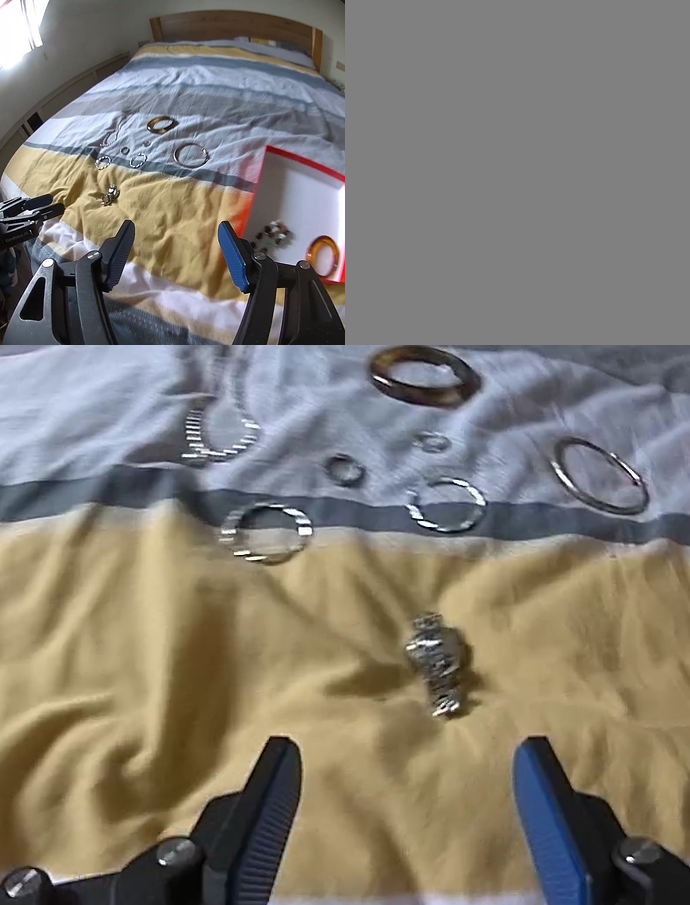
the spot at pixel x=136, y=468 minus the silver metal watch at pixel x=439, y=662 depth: 5 cm.
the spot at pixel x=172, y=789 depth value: 19 cm.
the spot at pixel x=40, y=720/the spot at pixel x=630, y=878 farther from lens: The spot at pixel x=40, y=720.
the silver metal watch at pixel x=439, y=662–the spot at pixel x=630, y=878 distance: 15 cm.
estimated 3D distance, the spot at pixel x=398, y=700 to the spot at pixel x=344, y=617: 4 cm.
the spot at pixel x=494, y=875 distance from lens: 17 cm.
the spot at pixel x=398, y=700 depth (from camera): 21 cm.
